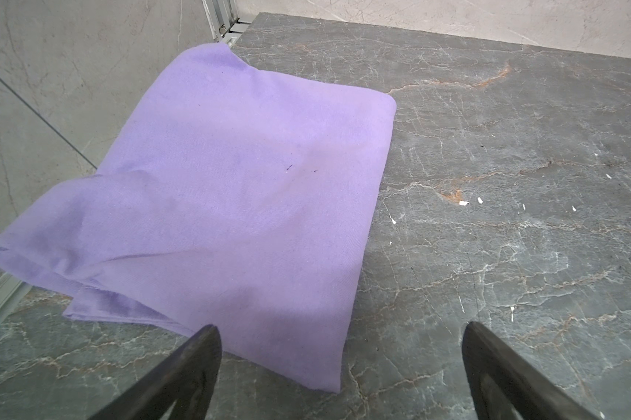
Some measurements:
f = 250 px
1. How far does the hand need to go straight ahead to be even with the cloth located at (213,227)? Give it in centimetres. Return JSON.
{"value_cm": 7.3}
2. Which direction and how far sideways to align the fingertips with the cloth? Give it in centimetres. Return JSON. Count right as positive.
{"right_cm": -7.9}
